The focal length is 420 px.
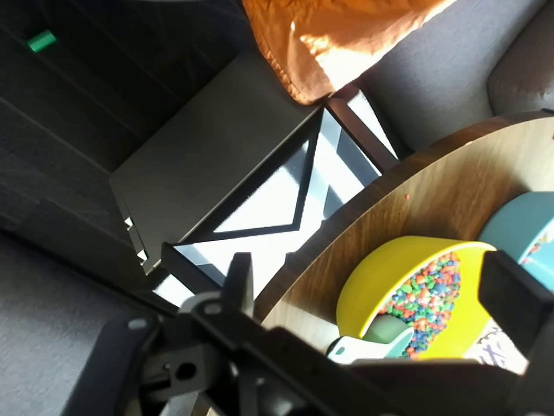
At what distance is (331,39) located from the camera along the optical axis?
0.664m

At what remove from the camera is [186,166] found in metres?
0.991

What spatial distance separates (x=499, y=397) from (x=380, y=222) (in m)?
0.292

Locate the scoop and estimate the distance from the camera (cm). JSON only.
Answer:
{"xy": [373, 347], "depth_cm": 35.2}

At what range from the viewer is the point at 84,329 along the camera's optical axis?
42.37 inches

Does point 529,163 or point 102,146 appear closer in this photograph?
point 529,163

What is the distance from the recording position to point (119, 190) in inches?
44.80

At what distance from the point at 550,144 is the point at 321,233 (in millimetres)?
276

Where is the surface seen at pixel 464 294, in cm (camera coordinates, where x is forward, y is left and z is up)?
(42.4, -19.1, -8.8)

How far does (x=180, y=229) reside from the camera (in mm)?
838

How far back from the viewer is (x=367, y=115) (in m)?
0.850

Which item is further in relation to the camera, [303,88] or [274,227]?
[274,227]

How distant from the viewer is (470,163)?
1.283 feet

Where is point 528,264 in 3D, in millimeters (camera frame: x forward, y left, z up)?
(503, -304, -68)

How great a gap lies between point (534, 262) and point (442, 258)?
0.206 meters

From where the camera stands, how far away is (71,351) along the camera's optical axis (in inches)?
40.52

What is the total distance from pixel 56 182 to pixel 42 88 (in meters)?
0.261

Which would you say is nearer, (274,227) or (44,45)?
(274,227)
